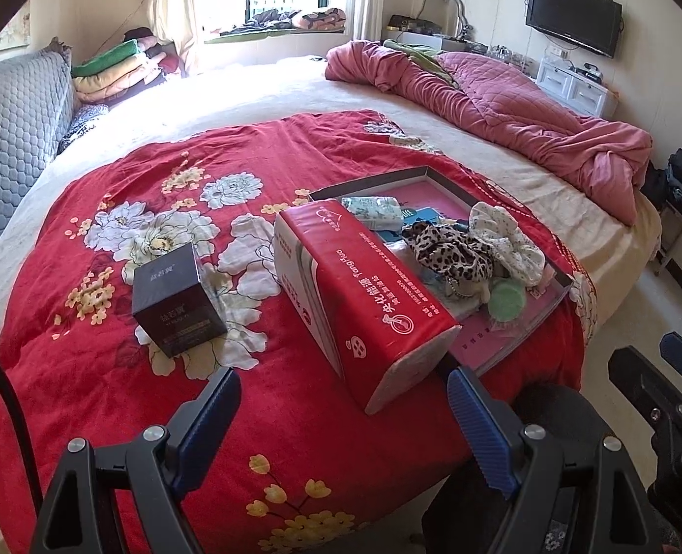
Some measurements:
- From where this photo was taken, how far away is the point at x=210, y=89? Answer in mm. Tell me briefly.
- Looks like 1027 millimetres.
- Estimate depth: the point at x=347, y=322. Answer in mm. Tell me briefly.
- That's 207 millimetres.
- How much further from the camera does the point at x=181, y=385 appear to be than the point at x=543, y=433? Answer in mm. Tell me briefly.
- Close to 180 millimetres.
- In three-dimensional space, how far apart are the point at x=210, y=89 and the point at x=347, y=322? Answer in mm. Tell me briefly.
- 1305 millimetres or so.
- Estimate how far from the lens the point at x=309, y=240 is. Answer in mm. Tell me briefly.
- 247 millimetres.
